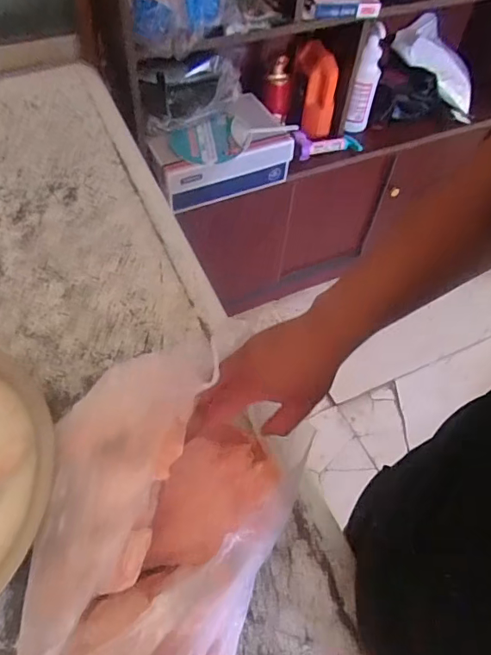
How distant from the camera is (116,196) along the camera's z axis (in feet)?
2.47

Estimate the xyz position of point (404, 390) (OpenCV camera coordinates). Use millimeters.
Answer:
(518, 206, 1578)

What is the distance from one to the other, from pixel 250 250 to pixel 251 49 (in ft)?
1.90

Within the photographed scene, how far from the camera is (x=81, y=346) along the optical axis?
2.000 ft

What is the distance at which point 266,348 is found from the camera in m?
0.46

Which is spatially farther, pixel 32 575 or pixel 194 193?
pixel 194 193

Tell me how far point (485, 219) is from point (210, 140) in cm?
116.7

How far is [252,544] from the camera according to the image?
0.40 meters

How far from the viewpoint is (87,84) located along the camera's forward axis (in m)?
0.92

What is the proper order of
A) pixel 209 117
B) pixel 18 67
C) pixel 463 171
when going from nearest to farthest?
pixel 18 67
pixel 209 117
pixel 463 171

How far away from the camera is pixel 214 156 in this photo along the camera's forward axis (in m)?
1.09

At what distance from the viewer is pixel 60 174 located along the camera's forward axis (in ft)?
2.56

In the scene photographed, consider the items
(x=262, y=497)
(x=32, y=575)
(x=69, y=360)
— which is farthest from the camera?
(x=69, y=360)

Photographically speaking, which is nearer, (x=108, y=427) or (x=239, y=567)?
(x=239, y=567)

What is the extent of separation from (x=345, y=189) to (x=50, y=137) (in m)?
0.88

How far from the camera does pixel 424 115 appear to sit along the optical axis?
1405 mm

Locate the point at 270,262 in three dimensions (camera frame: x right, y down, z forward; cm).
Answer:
(8.4, -21.4, 159.4)

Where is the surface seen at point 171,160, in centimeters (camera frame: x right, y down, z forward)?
(-16.5, -37.3, 108.2)

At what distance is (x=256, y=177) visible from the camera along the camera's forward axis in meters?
1.19

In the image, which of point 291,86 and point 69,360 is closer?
point 69,360

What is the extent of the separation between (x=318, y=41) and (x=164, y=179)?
47.9 cm

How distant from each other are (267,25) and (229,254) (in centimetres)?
65.9

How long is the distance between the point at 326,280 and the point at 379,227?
0.877ft
